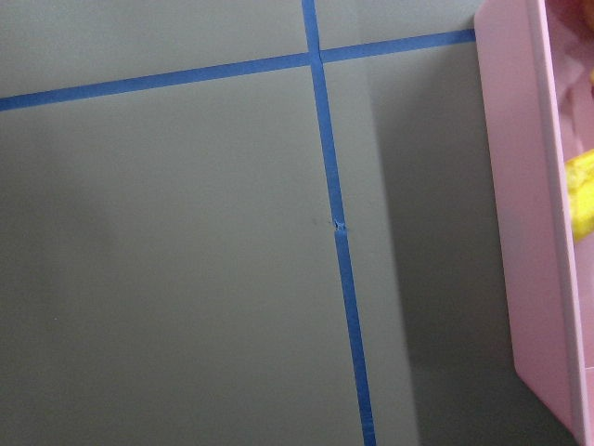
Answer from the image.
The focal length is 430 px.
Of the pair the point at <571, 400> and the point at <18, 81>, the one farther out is the point at <18, 81>.
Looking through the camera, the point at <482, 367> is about 35.8 cm away.
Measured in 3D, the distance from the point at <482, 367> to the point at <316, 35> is 30.1 cm.
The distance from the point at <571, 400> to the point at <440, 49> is 26.6 cm.
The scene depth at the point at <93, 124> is 34.3 cm.
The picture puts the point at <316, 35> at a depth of 34.0 cm.
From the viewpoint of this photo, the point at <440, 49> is 34.1 cm away.
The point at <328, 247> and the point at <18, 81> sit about 28.0 cm from each other.
